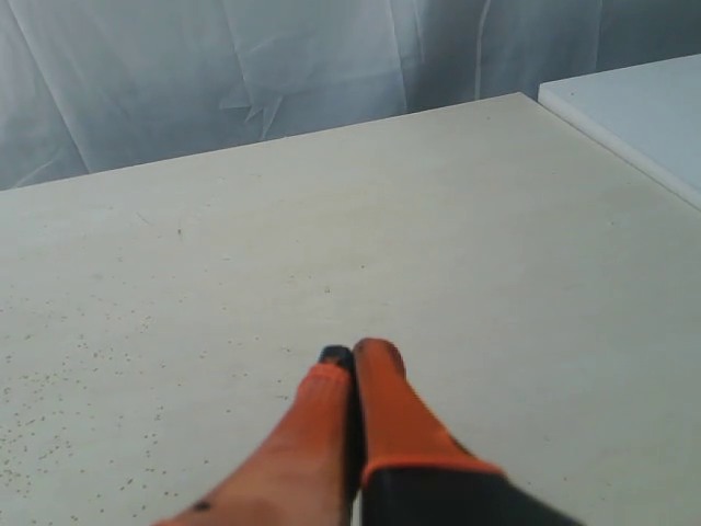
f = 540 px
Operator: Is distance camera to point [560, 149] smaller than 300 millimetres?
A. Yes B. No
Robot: B.
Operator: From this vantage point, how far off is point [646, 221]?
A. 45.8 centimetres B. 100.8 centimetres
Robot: A.
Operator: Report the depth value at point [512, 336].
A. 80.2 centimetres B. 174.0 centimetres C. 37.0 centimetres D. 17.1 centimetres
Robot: C.
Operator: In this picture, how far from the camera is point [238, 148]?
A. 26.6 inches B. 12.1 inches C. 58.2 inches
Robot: A.
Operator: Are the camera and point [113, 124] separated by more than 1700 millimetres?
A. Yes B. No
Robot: B.
